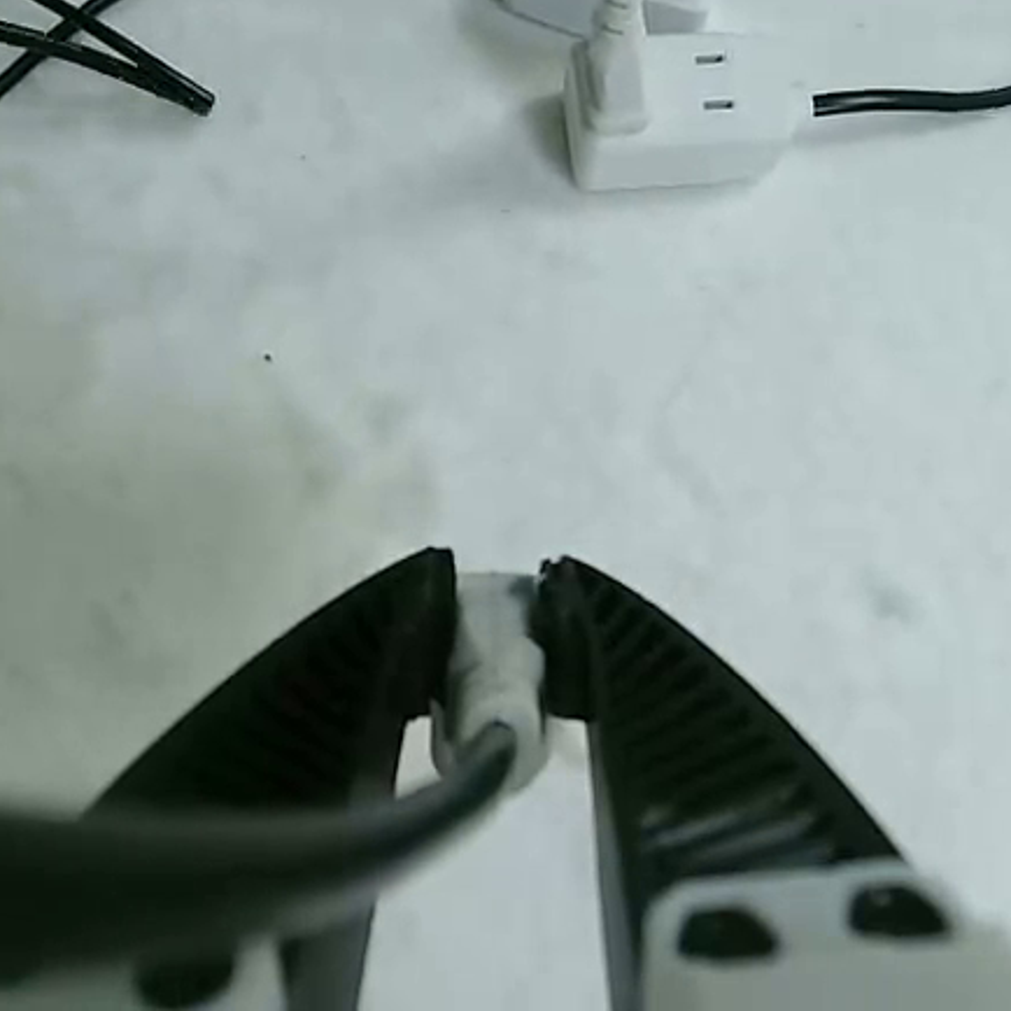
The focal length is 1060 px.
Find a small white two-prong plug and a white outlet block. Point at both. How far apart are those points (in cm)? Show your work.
Small white two-prong plug: pixel (488, 674), depth ≈ 12.0 cm
White outlet block: pixel (693, 115), depth ≈ 23.1 cm
Gap across the image ≈ 10.6 cm
Depth gap = 23.1 − 12.0 = 11.1 cm
Straight-line distance = √(gap across the image² + depth gap²) = √(10.6² + 11.1²) = 15.3 cm
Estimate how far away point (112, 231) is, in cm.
23.1
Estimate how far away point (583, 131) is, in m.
0.231
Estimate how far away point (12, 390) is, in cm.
21.8
